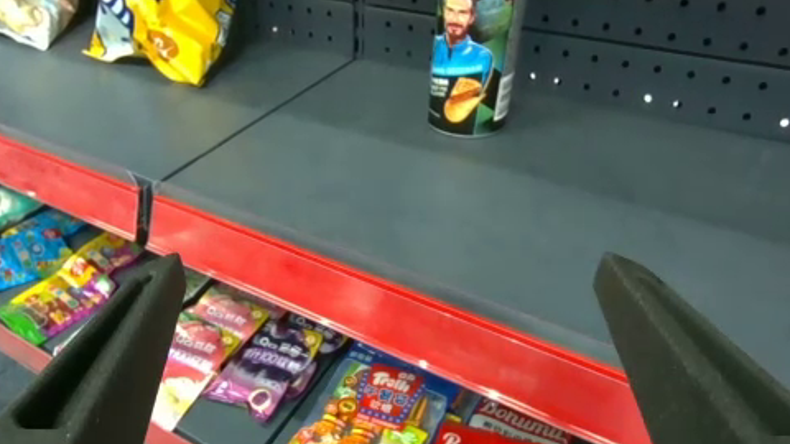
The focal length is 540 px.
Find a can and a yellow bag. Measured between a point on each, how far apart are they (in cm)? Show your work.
Can: pixel (481, 18), depth ≈ 36.8 cm
Yellow bag: pixel (170, 28), depth ≈ 49.8 cm
Difference in the image plane ≈ 26.2 cm
Depth difference = 49.8 - 36.8 = 13.0 cm
Total distance = √(difference in the image plane² + depth difference²) = √(26.2² + 13.0²) = 29.2 cm
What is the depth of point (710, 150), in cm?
41.8
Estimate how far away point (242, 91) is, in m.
0.505
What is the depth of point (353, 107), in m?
0.475
